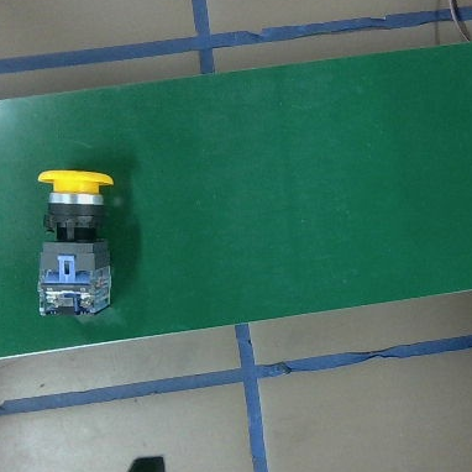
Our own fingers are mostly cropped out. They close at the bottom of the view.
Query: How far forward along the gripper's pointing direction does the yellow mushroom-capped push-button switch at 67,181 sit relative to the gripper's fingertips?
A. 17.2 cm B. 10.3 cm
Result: A. 17.2 cm
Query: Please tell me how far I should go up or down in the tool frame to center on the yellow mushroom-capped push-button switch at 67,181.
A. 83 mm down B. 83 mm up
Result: B. 83 mm up
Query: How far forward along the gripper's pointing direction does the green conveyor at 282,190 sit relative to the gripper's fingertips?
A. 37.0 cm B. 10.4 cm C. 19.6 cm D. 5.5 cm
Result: C. 19.6 cm
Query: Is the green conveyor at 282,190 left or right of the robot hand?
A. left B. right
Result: A. left
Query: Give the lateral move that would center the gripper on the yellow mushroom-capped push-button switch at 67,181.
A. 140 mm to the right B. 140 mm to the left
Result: B. 140 mm to the left
